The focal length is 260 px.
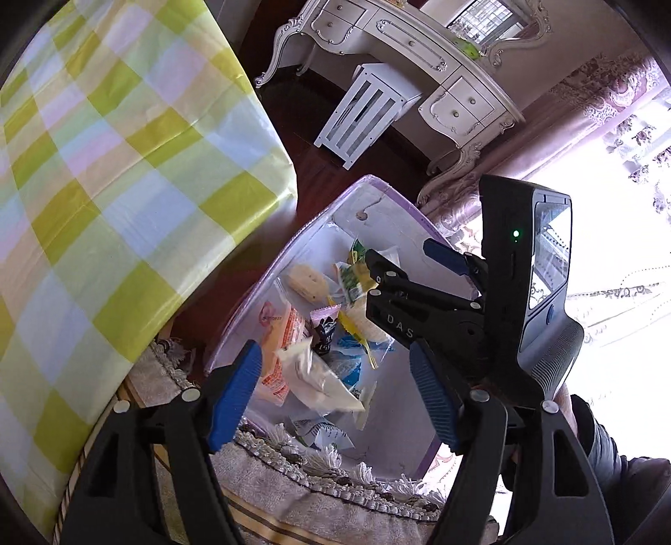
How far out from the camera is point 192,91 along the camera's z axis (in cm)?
16.4

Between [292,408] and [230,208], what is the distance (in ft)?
0.758

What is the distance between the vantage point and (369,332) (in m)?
0.284

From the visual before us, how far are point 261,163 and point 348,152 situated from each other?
1.053 m

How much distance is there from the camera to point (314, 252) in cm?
37.1

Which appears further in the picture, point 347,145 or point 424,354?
point 347,145

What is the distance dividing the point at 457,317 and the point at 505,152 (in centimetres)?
111.5

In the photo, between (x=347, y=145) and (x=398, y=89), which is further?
(x=347, y=145)

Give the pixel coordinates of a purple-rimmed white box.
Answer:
[294,260]

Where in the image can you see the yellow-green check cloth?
(105, 168)

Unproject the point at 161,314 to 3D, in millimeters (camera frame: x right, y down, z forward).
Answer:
(-110, 22, 134)

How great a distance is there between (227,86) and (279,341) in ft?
0.819

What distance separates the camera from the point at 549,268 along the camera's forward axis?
0.292 ft

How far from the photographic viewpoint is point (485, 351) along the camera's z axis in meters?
0.105

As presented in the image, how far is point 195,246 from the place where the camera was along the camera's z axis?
157 millimetres

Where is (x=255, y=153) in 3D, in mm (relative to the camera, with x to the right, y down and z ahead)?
(-73, -113, 206)

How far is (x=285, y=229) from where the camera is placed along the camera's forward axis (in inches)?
10.46

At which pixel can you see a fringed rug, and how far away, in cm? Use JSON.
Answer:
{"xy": [315, 482], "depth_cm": 11.7}

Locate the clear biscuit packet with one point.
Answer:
(315, 377)

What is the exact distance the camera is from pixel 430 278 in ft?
1.319
